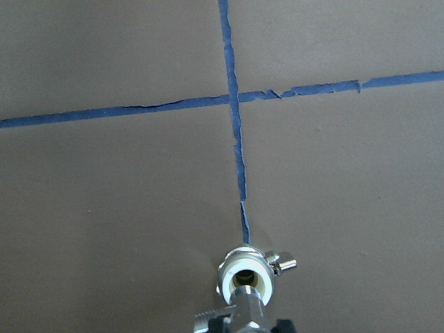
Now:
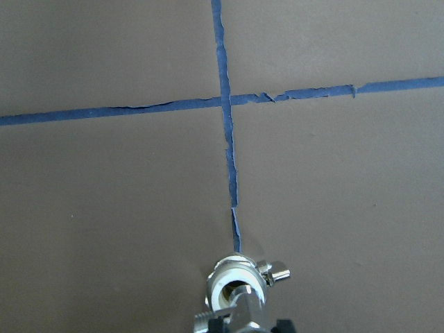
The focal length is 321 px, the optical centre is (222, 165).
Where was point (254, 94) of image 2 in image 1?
[261, 91]
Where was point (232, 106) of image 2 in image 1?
[240, 103]
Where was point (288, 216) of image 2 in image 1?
[295, 209]
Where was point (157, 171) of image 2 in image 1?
[168, 167]
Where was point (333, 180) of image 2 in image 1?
[339, 174]
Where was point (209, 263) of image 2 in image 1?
[220, 254]
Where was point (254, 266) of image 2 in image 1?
[262, 257]
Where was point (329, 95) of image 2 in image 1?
[334, 90]
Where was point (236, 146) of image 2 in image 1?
[245, 141]
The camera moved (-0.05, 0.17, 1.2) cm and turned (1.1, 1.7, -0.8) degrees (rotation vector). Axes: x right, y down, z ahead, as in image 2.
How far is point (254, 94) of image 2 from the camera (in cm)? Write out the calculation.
Match in image 1: (261, 91)
Lens distortion: small
Without the rotation = (261, 91) rotated by (-1.1, -1.7, 0.8) degrees = (252, 98)
Shift in y = 98 − 94 = 4 px, too small to triangulate
Depth ≈ 32.0 cm
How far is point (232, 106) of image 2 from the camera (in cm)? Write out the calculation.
Match in image 1: (240, 103)
Lens distortion: small
Without the rotation = (240, 103) rotated by (-1.1, -1.7, 0.8) degrees = (231, 110)
Shift in y = 110 − 106 = 4 px, too small to triangulate
Depth ≈ 31.9 cm
